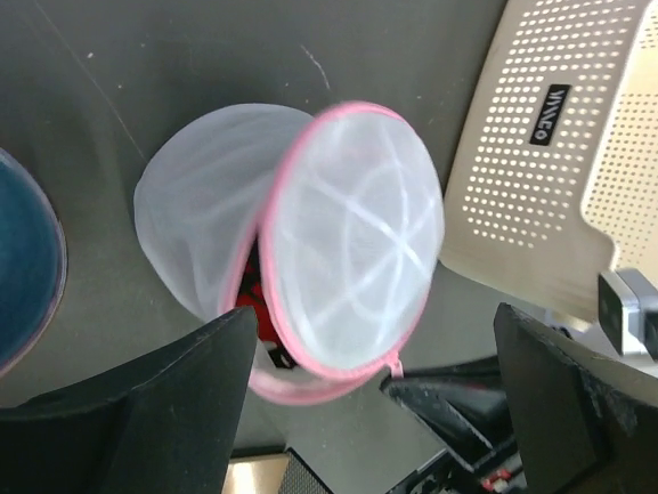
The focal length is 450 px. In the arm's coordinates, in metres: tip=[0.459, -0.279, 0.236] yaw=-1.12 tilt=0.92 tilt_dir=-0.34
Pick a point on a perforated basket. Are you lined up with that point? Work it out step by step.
Perforated basket: pixel (596, 105)
Spot straight below the gripper: (285, 279)
Error right in the picture ≈ 0.318 m
Error up in the picture ≈ 0.081 m
Picture right, in the arm's axes = (cos(yaw), sin(yaw)) = (cos(-1.12), sin(-1.12)) = (0.436, -0.900)
Picture up, in the arm's axes = (-sin(yaw), cos(yaw)) = (0.900, 0.436)
Move = error right × picture right + error up × picture up = 0.318 × (0.436, -0.900) + 0.081 × (0.900, 0.436) = (0.212, -0.251) m
New position = tip + move = (0.459, -0.279) + (0.212, -0.251) = (0.671, -0.530) m
Distance to move = √(0.212² + (-0.251)²) = 0.329 m
Lined up (within 0.02 m)? 0.329 ≥ 0.02, so no
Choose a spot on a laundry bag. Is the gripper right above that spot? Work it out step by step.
Laundry bag: pixel (335, 189)
Spot straight below the gripper: (285, 279)
Error right in the picture ≈ 0.029 m
Error up in the picture ≈ 0.035 m
Picture right, in the arm's axes = (cos(yaw), sin(yaw)) = (cos(-1.12), sin(-1.12)) = (0.436, -0.900)
Picture up, in the arm's axes = (-sin(yaw), cos(yaw)) = (0.900, 0.436)
Move = error right × picture right + error up × picture up = 0.029 × (0.436, -0.900) + 0.035 × (0.900, 0.436) = (0.044, -0.011) m
New position = tip + move = (0.459, -0.279) + (0.044, -0.011) = (0.503, -0.290) m
Distance to move = √(0.044² + (-0.011)²) = 0.045 m
Lined up (within 0.02 m)? 0.045 ≥ 0.02, so no
